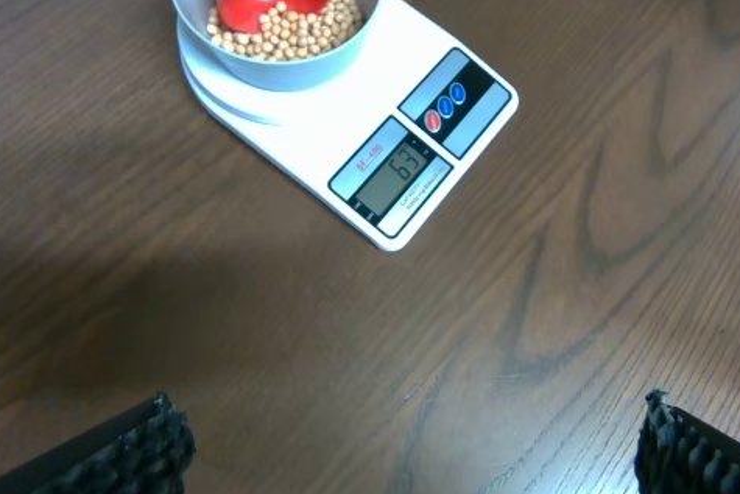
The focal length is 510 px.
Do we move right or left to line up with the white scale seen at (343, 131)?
left
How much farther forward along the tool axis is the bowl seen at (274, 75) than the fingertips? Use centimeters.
22.9 cm
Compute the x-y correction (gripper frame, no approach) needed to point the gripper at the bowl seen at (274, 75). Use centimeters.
left 8.0 cm, up 3.7 cm
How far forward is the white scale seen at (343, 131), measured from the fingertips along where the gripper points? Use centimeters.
26.1 cm
